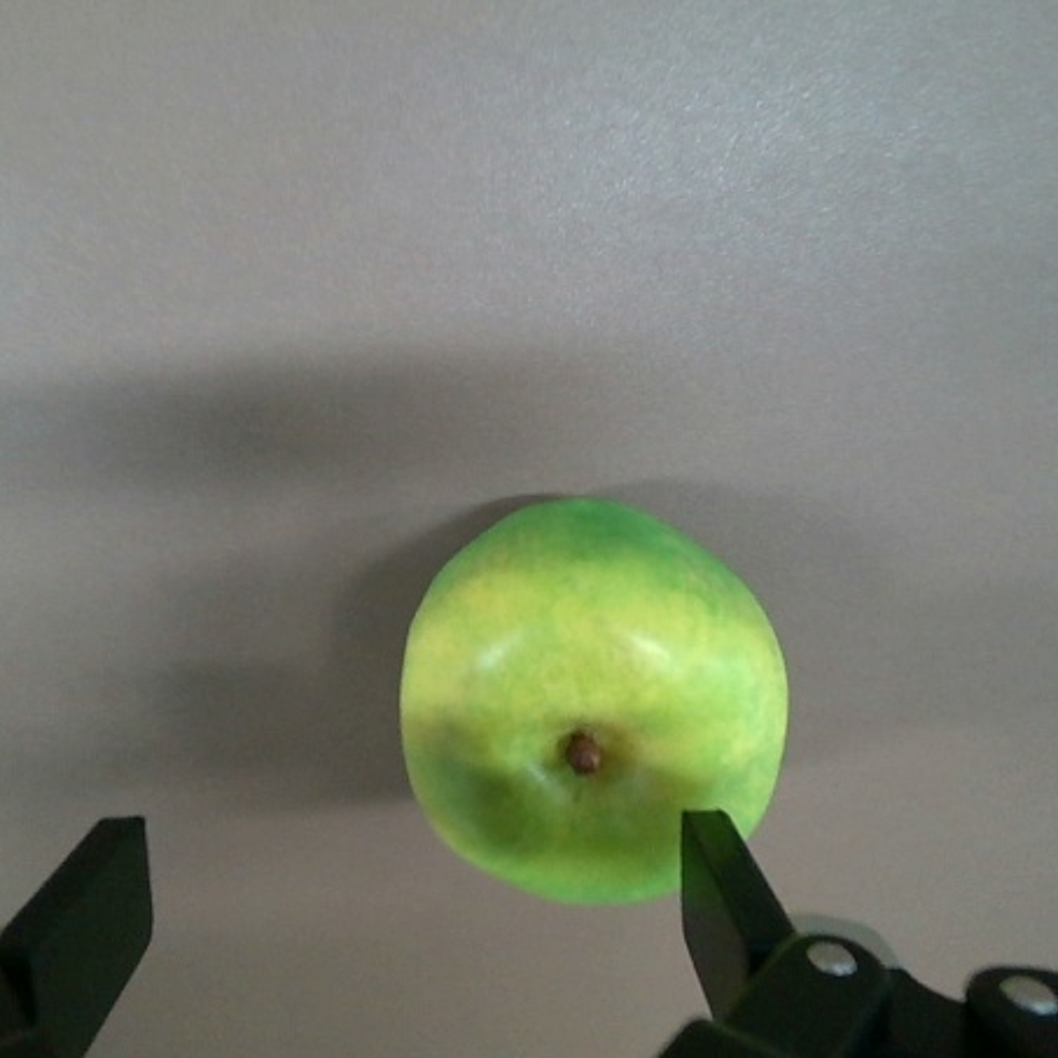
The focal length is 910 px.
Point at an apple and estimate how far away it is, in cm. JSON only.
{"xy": [596, 671], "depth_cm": 16.1}
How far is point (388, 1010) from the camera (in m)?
0.26
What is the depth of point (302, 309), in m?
0.21
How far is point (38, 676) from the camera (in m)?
0.24
